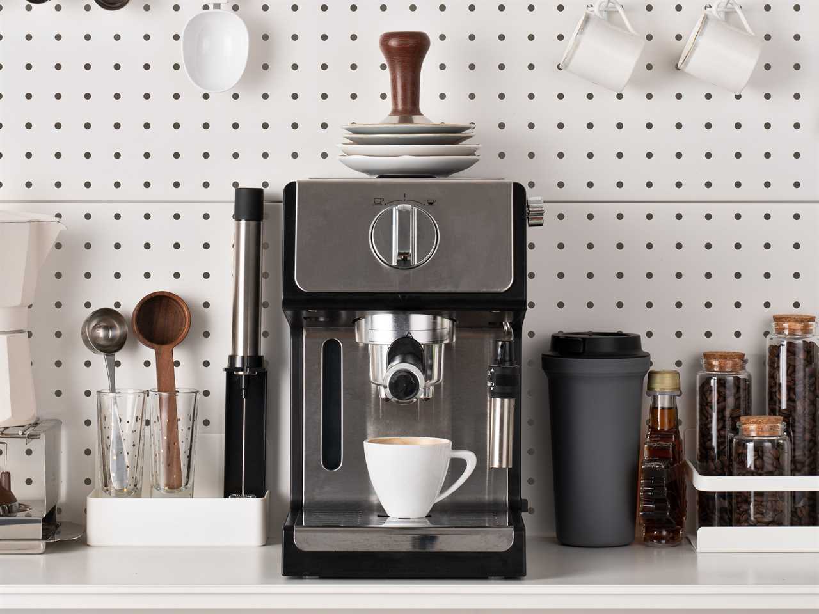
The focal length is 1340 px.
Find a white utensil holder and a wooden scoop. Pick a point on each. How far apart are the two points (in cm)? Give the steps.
White utensil holder: pixel (181, 511), depth ≈ 106.7 cm
Wooden scoop: pixel (164, 338), depth ≈ 112.8 cm
Offset in the image plane ≈ 14.0 cm
Depth offset = 112.8 - 106.7 = 6.1 cm
Distance = √(offset in the image plane² + depth offset²) = √(14.0² + 6.1²) = 15.3 cm
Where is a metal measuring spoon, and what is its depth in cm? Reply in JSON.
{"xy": [107, 345], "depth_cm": 112.4}
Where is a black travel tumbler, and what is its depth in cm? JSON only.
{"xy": [594, 434], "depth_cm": 105.9}
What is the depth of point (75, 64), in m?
1.137
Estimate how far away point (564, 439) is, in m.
1.067
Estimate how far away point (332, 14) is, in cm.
113.4
